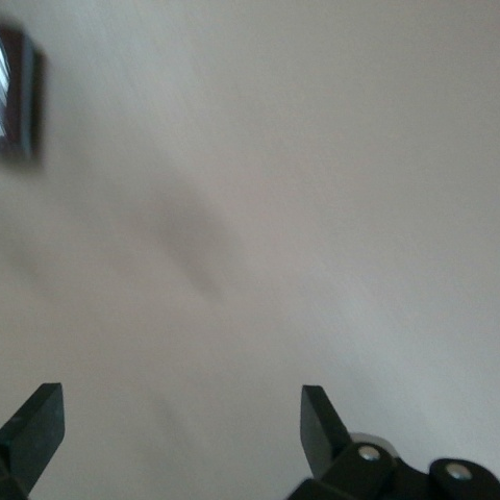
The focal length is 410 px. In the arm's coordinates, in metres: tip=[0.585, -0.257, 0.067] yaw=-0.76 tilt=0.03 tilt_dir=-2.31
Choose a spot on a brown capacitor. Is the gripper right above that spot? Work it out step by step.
Brown capacitor: at (1, 51)
Where the gripper would land: (190, 345)
Offset right in the image ≈ -0.089 m
Offset up in the image ≈ 0.159 m
Image right, in the arm's axes = (cos(yaw), sin(yaw)) = (cos(-0.76), sin(-0.76)) = (0.725, -0.689)
Image up, in the arm's axes = (-sin(yaw), cos(yaw)) = (0.689, 0.725)
Move = offset right * image right + offset up * image up = -0.089 * (0.725, -0.689) + 0.159 * (0.689, 0.725) = (0.045, 0.177) m
Goal = tip + move = (0.585, -0.257) + (0.045, 0.177) = (0.630, -0.080) m
Distance to move = sqrt(0.045^2 + 0.177^2) = 0.183 m
Lined up (within 0.02 m)? 0.183 >= 0.02, so no
